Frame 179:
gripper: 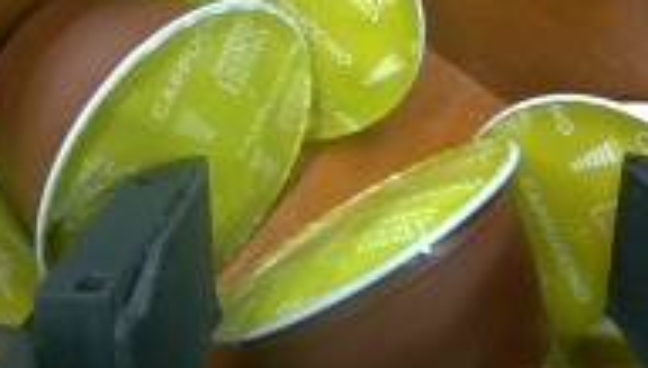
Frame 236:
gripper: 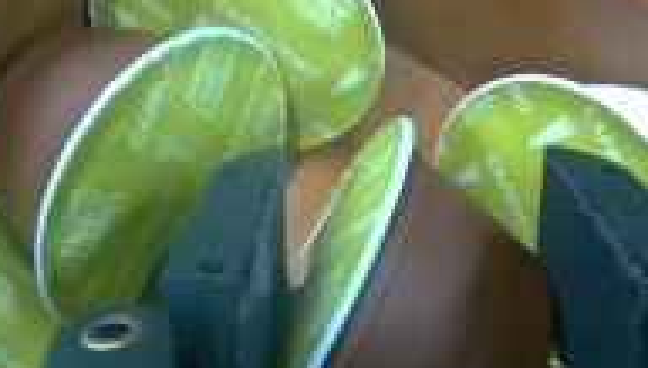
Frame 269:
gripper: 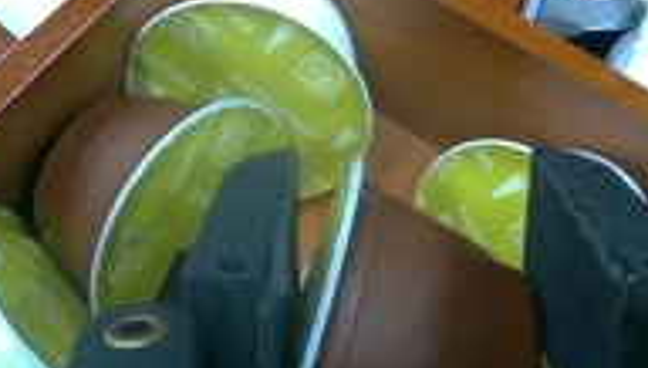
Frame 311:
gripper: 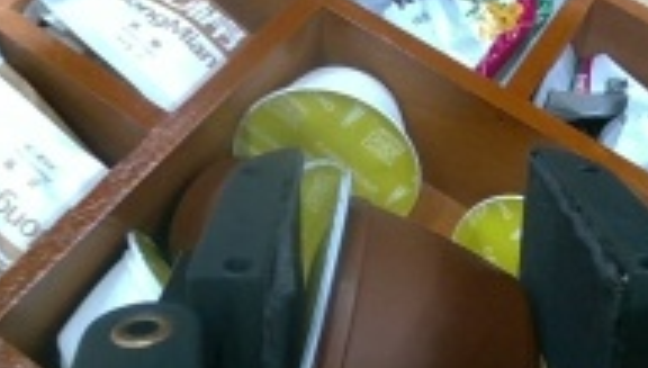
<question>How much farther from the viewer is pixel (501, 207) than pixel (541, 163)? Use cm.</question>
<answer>approx. 9.5cm</answer>
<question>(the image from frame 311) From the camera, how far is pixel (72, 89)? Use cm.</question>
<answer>approx. 18.6cm</answer>
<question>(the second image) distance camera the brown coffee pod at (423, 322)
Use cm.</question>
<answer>approx. 7.6cm</answer>
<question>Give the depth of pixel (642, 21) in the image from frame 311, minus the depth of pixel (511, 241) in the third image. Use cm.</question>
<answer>7.7cm</answer>
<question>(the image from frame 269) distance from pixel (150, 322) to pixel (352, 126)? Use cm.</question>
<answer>approx. 9.0cm</answer>
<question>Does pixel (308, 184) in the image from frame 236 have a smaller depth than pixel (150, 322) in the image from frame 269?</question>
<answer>no</answer>
